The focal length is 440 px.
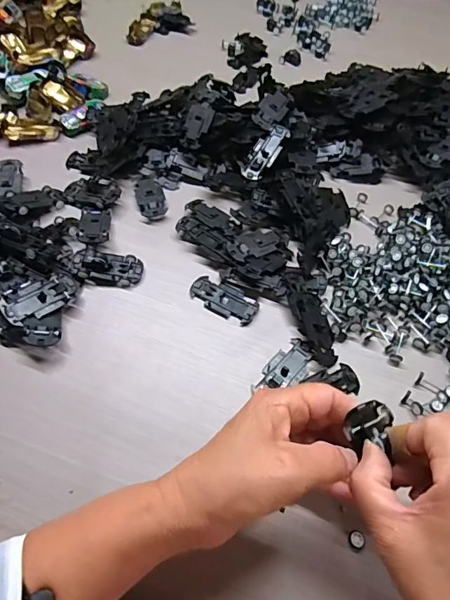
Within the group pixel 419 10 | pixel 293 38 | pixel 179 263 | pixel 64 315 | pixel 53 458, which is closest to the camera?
pixel 53 458

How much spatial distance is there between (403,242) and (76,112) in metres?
0.405

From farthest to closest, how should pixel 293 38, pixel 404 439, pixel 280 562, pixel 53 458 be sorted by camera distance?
pixel 293 38 > pixel 53 458 > pixel 280 562 > pixel 404 439

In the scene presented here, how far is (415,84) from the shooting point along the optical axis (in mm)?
527

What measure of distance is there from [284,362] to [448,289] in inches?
6.52

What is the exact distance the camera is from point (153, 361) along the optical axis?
1.194 feet

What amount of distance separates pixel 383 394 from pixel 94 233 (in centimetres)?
30.0

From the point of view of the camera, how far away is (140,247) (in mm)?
438

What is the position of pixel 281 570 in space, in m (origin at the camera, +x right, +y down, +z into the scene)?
(0.037, 0.176, 0.285)

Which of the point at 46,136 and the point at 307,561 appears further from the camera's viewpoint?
the point at 46,136

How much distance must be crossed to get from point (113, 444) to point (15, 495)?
0.073 metres

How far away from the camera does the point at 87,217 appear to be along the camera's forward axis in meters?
0.440

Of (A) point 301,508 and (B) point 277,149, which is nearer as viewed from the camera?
(A) point 301,508

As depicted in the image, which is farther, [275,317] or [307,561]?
[275,317]

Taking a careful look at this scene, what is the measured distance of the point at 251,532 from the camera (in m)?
0.295

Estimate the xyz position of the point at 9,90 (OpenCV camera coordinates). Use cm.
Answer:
(-27.0, -26.2, 54.8)

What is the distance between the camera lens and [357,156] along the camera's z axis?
491 millimetres

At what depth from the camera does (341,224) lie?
44.5cm

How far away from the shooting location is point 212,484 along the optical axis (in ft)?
0.767

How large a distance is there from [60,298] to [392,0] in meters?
0.770

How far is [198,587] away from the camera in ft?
0.916

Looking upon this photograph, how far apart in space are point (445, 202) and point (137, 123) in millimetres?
342

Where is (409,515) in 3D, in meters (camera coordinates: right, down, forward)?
(0.096, 0.112, 0.227)
